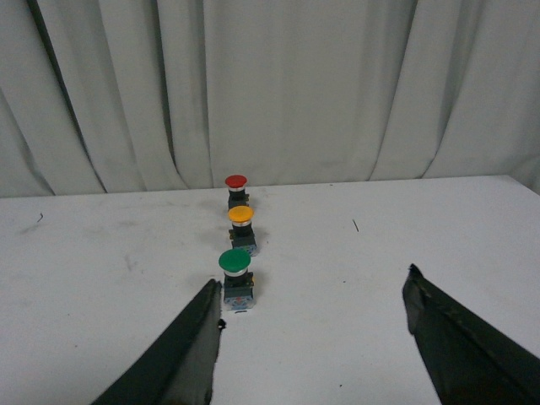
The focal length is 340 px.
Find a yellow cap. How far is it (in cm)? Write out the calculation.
Pixel: (240, 214)
Edge pixels: (229, 214), (252, 214)
Size in the image = 252 - 229 = 23 px
True size ≈ 3.4 cm
Distance = focal length * true size / size in the image = 340 * 3.4 / 23 = 50.3 cm
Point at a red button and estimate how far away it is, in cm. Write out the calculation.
Pixel: (237, 180)
Edge pixels: (225, 181), (246, 181)
Size in the image = 246 - 225 = 21 px
True size ≈ 3.6 cm
Distance = focal length * true size / size in the image = 340 * 3.6 / 21 = 58.3 cm
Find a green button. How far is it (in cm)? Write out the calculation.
Pixel: (234, 261)
Edge pixels: (218, 260), (250, 260)
Size in the image = 250 - 218 = 32 px
True size ≈ 3.7 cm
Distance = focal length * true size / size in the image = 340 * 3.7 / 32 = 39.3 cm
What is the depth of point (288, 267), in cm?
49.9
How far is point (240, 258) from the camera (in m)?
0.400
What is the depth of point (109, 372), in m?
0.360
